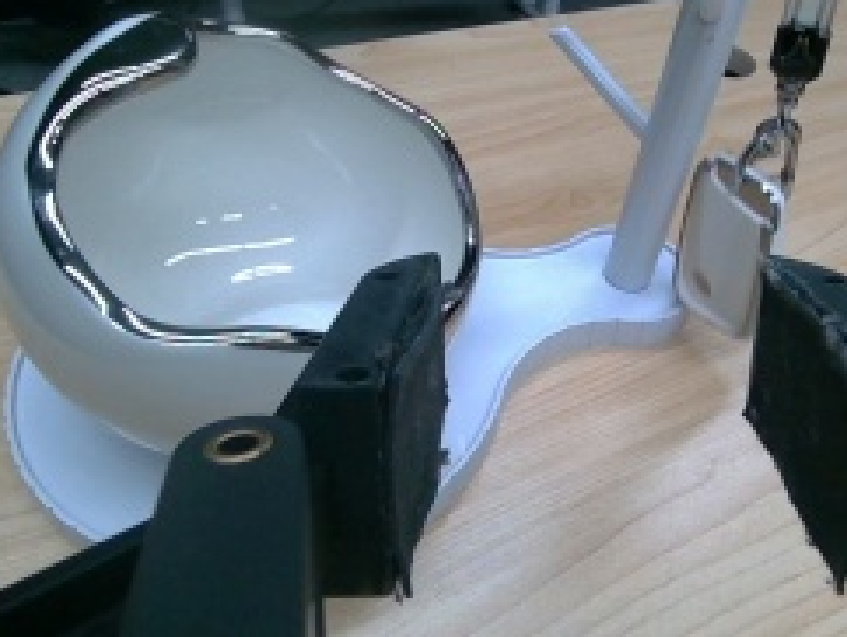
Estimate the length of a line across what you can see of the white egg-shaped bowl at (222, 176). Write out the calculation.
Actual size ≈ 13.2 cm
Opposite edges: (9, 320), (403, 100)
Size in the image = √((403 - 9)² + (320 - 100)²) = 451 px
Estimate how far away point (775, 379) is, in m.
0.098
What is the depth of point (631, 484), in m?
0.266
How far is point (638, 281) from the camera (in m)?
0.314
